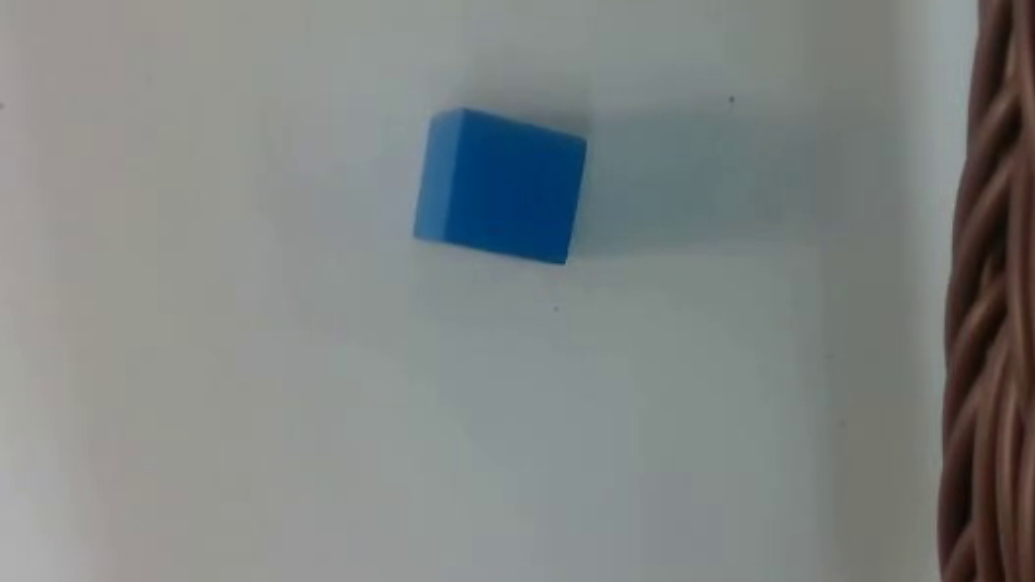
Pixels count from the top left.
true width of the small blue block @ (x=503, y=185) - 37 mm
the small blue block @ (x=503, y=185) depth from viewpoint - 262 mm
